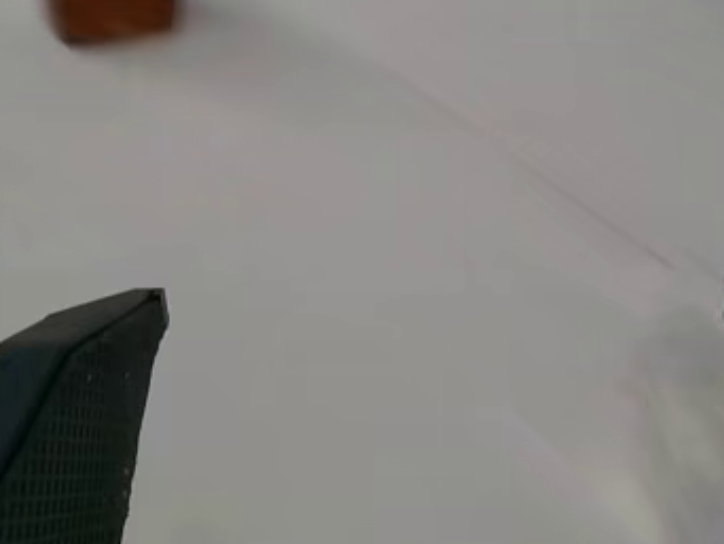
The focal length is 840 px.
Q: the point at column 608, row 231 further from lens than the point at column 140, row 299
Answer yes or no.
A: yes
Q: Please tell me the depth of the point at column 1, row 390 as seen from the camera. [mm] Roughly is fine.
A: ~70 millimetres
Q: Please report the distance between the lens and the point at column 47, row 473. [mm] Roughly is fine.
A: ~68 millimetres
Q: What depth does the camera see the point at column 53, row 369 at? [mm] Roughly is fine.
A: ~72 millimetres
